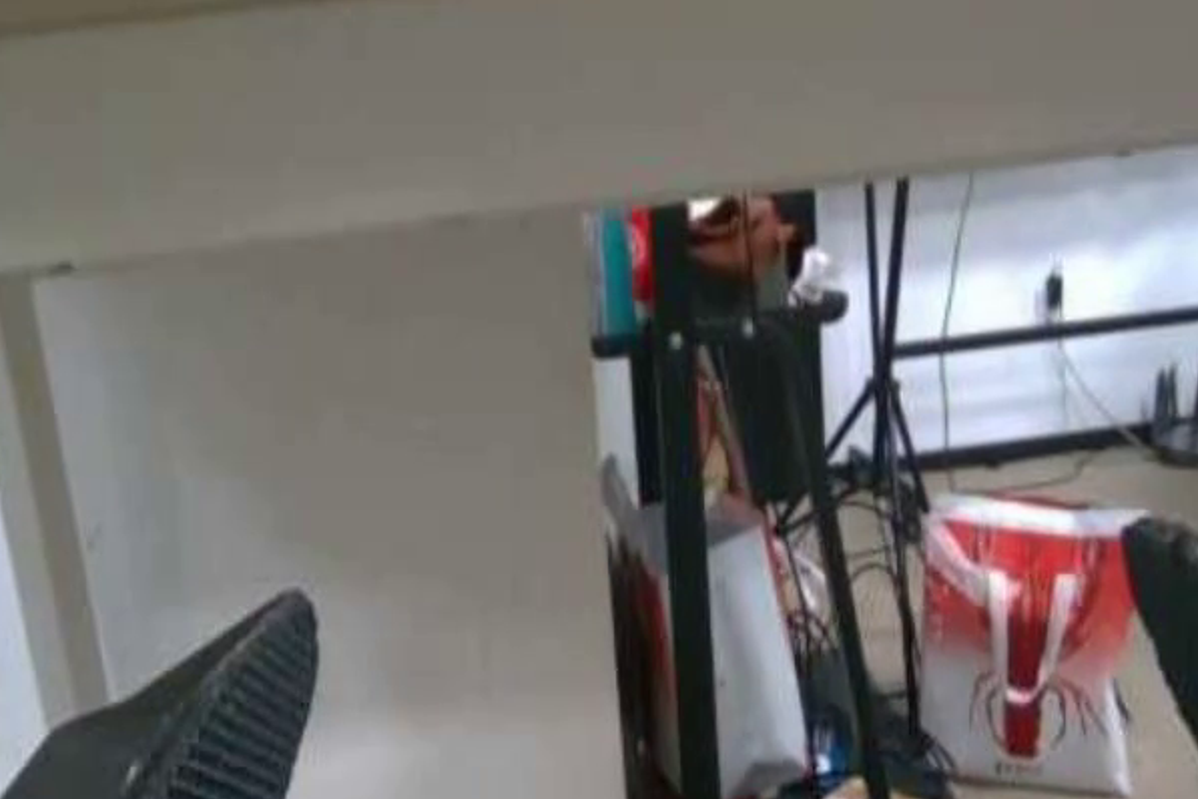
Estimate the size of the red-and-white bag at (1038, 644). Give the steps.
Actual size ≈ 26.4 cm
Edge pixels: (923, 641), (1125, 647)
Size in pixels = √((1125 − 923)² + (647 − 641)²) = 202 px
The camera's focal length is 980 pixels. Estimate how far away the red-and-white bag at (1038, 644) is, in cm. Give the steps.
Depth = focal length × actual size ÷ size in pixels = 980 × 26.4 ÷ 202 = 128.1 cm
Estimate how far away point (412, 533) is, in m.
0.85
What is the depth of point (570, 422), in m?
0.84
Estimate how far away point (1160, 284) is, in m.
2.96
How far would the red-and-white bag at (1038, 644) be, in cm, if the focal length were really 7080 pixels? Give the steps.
Depth = focal length × actual size ÷ size in pixels = 7080 × 26.4 ÷ 202 = 925.3 cm
